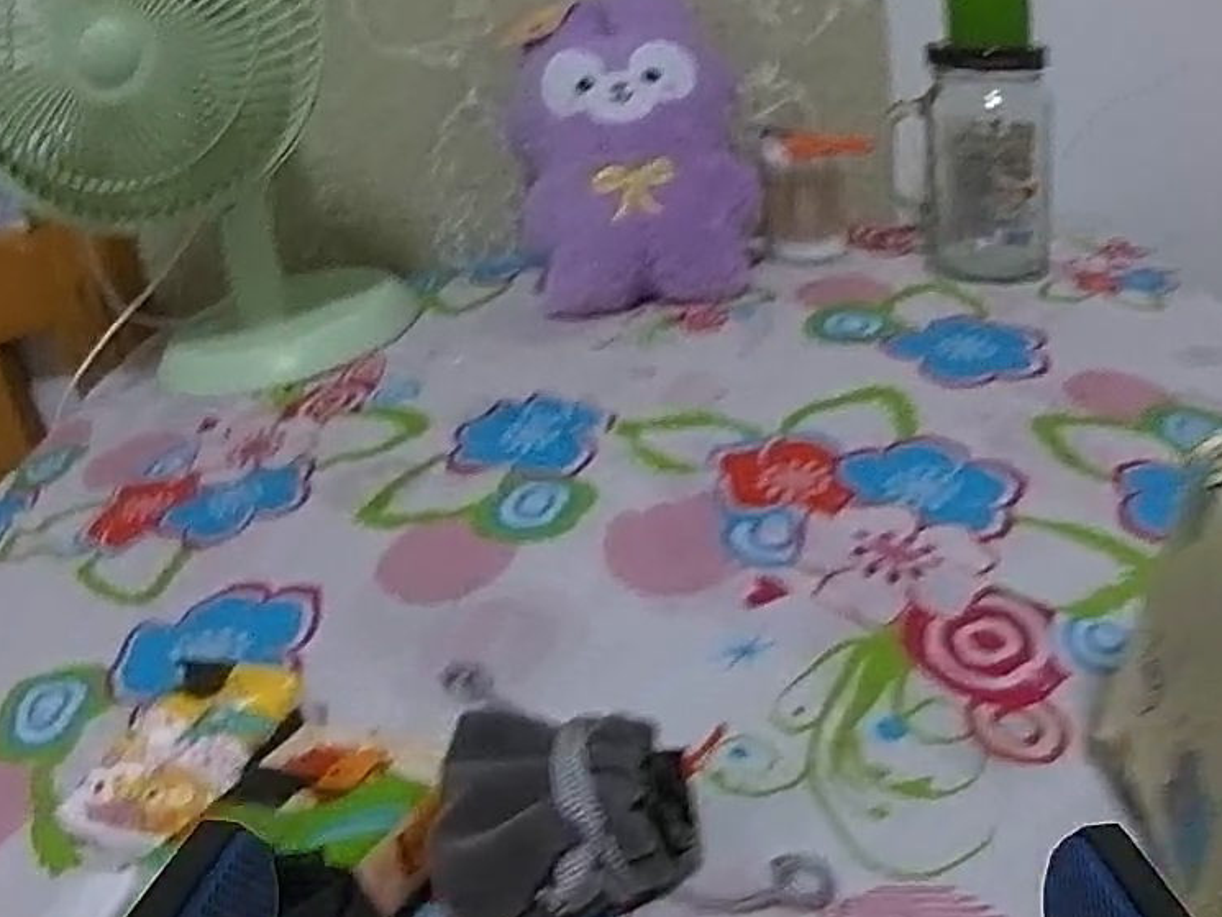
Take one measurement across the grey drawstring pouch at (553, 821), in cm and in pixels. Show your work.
Physical span ~ 6.0 cm
Endpoints: (435, 821), (693, 821)
Span in pixels = 693 - 435 = 258 px
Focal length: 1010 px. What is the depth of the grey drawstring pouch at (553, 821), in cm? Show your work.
Depth = focal length * physical span / span in pixels = 1010 * 6.0 / 258 = 23.5 cm
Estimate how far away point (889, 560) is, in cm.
33.8
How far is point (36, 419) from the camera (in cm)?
73.6
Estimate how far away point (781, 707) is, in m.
0.286
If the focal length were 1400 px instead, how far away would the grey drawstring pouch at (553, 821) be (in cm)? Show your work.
Depth = focal length * physical span / span in pixels = 1400 * 6.0 / 258 = 32.6 cm
